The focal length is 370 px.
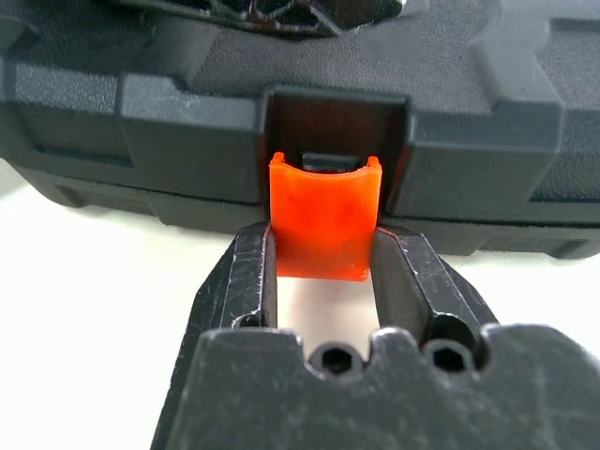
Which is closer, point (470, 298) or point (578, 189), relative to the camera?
point (470, 298)

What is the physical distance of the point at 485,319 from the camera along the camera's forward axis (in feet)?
0.205

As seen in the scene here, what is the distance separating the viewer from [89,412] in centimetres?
10.5

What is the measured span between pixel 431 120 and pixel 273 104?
0.039 metres

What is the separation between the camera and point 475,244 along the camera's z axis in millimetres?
124

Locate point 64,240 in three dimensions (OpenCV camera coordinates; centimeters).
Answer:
(-8.8, 0.7, 13.8)

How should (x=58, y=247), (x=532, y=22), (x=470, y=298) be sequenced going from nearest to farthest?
(x=470, y=298) < (x=532, y=22) < (x=58, y=247)

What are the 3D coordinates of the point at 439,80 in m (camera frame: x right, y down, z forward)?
(0.037, -0.037, 0.097)

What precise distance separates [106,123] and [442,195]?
0.297 ft

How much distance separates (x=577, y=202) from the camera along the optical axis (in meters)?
0.101

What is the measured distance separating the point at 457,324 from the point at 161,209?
102 millimetres

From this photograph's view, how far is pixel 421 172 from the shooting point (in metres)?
0.094

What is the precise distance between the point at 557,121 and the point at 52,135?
13.3cm

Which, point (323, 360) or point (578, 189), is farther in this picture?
point (578, 189)

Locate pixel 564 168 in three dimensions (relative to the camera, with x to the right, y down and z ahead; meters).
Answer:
(0.068, -0.013, 0.094)

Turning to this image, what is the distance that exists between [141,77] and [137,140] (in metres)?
0.016

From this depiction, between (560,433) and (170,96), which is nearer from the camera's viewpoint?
(560,433)

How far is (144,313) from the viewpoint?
12.3 centimetres

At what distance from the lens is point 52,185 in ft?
0.413

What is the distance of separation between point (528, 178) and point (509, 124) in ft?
0.051

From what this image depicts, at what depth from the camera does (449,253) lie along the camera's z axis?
0.429ft

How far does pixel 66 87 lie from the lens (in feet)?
0.314

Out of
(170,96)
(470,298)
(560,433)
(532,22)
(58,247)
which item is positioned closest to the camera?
(560,433)
